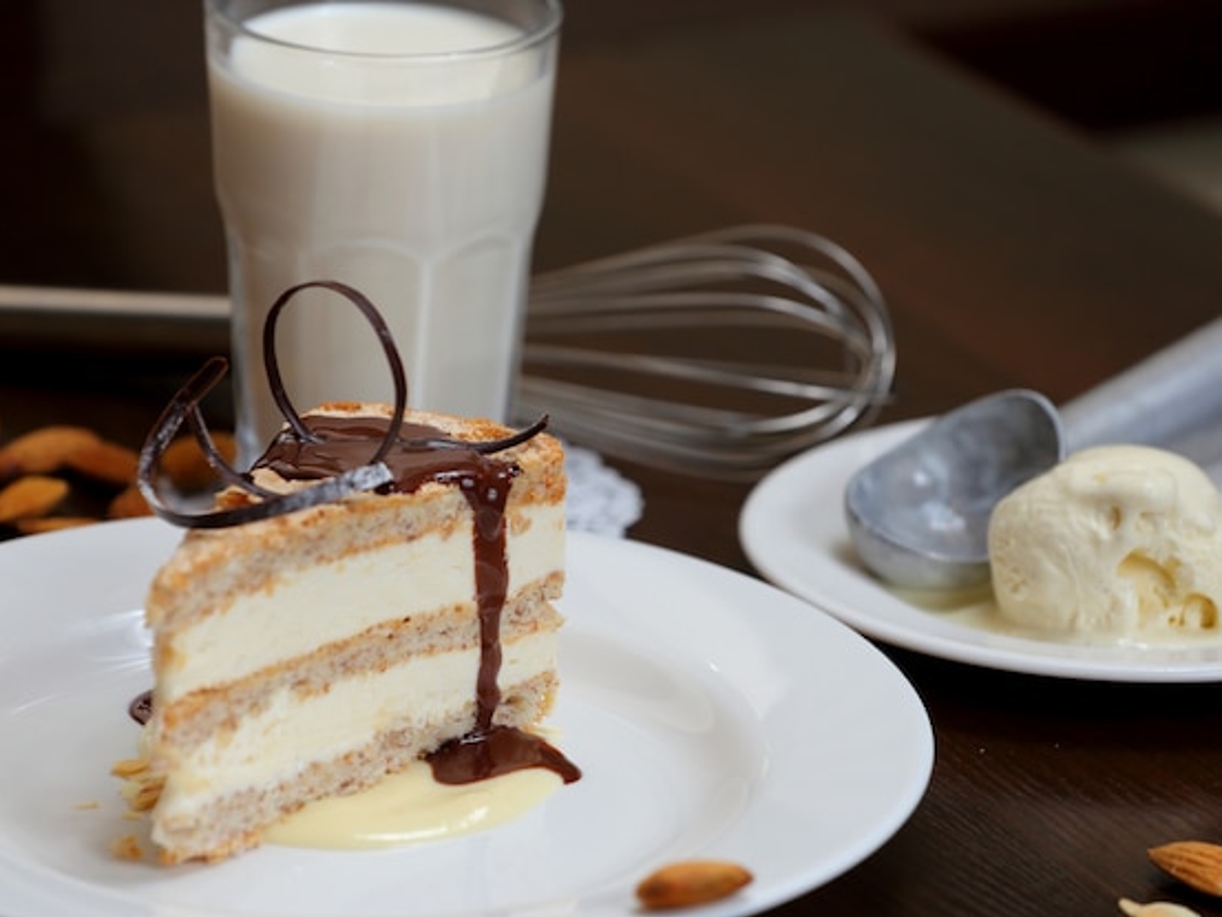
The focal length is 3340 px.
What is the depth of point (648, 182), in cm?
107.1
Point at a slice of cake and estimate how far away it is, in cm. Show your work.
Position in the image: (352, 619)
Edge pixels: (153, 814), (542, 434)
Span in pixels = sqrt((542 - 153)^2 + (814 - 434)^2) = 544 px
True span: about 11.5 cm
Depth = focal length * true span / span in pixels = 3340 * 11.5 / 544 = 70.6 cm
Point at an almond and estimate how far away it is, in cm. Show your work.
Position in the image: (692, 884)
Edge pixels: (637, 893), (750, 873)
Span in pixels = sqrt((750 - 637)^2 + (893 - 873)^2) = 115 px
True span: about 2.2 cm
Depth = focal length * true span / span in pixels = 3340 * 2.2 / 115 = 63.9 cm
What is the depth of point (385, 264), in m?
0.847
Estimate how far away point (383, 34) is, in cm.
87.2
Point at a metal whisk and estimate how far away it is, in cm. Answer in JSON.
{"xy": [588, 341], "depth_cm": 97.7}
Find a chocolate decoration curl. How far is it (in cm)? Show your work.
Position in the image: (297, 427)
Edge pixels: (138, 462), (544, 418)
Span in pixels = sqrt((544 - 138)^2 + (462 - 418)^2) = 408 px
True span: about 8.5 cm
Depth = focal length * true span / span in pixels = 3340 * 8.5 / 408 = 69.6 cm
